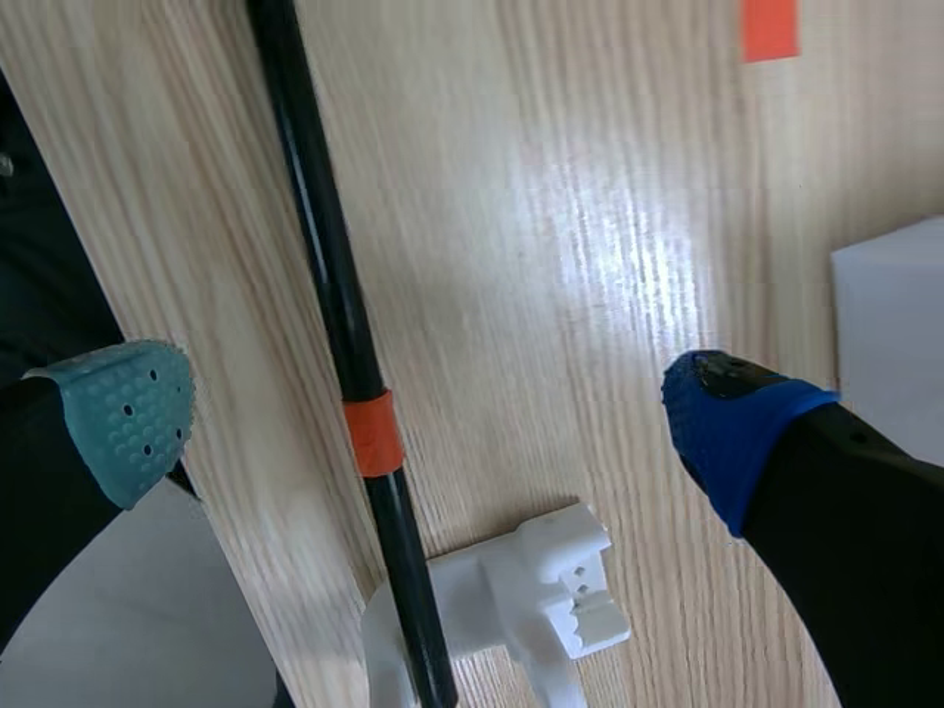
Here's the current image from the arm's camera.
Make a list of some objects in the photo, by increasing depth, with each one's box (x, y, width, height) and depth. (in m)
1. black rod: [246, 0, 211, 708]; 0.134 m
2. white plastic bracket: [361, 503, 269, 205]; 0.179 m
3. white box: [832, 217, 112, 248]; 0.180 m

